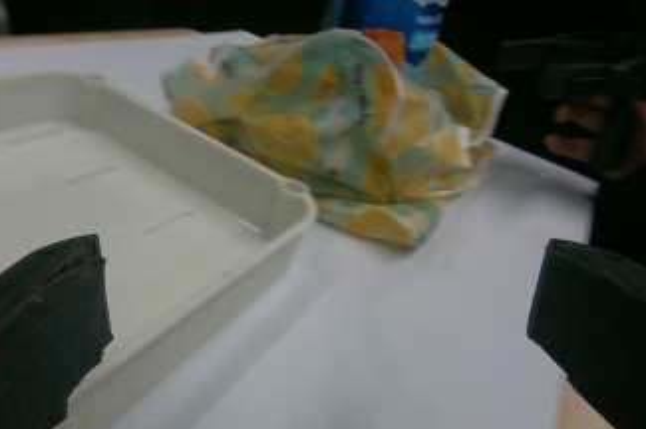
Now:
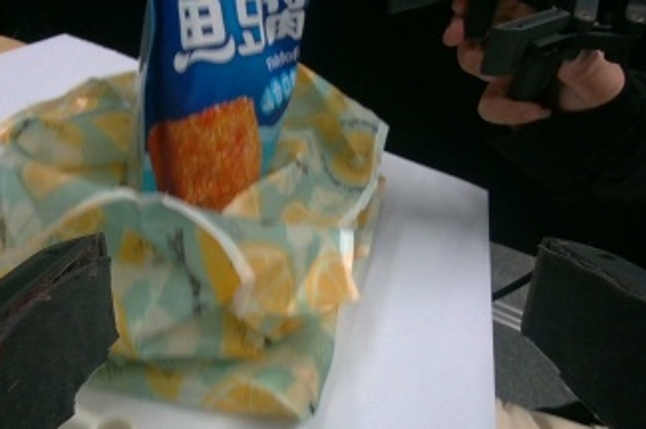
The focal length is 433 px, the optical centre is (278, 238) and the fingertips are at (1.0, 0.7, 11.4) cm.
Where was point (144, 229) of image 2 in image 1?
[338, 58]
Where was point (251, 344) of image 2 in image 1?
[383, 187]
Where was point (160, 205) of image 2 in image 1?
[354, 39]
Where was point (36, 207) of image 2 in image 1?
[258, 63]
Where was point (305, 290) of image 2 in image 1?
[432, 138]
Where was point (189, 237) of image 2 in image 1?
[368, 66]
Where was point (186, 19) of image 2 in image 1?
out of view
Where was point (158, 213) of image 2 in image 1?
[351, 46]
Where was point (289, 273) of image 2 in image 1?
[423, 118]
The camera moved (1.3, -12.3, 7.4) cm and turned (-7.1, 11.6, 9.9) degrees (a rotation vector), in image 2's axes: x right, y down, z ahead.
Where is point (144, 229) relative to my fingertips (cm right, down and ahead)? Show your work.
In image 1: (338, 58)
Lens distortion: small
Without the rotation = (338, 58) rotated by (7.1, -11.6, -9.9) degrees = (213, -9)
Parallax in y = -9 - 229 = -238 px
Pixels from centre = -9 - 238 = -247 px
Depth = (focal length × move down - pixels from centre × move ahead) / parallax = (433 × (-12.3) - (-247) × 7.4) / (-238) = (-5325.9 - (-1827.8)) / (-238) = -3498.1 / (-238) = 14.7 cm
Right of the camera = (x - centre x) × depth / focal length = (144 - 278) × 14.7 / 433 = -4.5 cm
Down from the camera = (y - centre y) × depth / focal length = (229 - 238) × 14.7 / 433 = -0.3 cm
From the fingertips = (right, down, depth) - fingertips = (-4.5, -0.3, 14.7) - (1.0, 0.7, 11.4) = (-5.5, -1.0, 3.3) cm
Between the fingers? no
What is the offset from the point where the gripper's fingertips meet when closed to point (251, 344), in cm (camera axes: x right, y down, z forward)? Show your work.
In image 1: (383, 187)
Lens distortion: small
Without the rotation = (383, 187) rotated by (7.1, -11.6, -9.9) degrees = (280, 124)
Parallax in y = 124 - 344 = -220 px
Pixels from centre = 124 - 238 = -114 px
Depth = (focal length × move down - pixels from centre × move ahead) / parallax = (433 × (-12.3) - (-114) × 7.4) / (-220) = (-5325.9 - (-843.6)) / (-220) = -4482.3 / (-220) = 20.4 cm
Right of the camera = (x - centre x) × depth / focal length = (251 - 278) × 20.4 / 433 = -1.3 cm
Down from the camera = (y - centre y) × depth / focal length = (344 - 238) × 20.4 / 433 = 5.0 cm
From the fingertips = (right, down, depth) - fingertips = (-1.3, 5.0, 20.4) - (1.0, 0.7, 11.4) = (-2.3, 4.3, 9.0) cm
Between the fingers? no
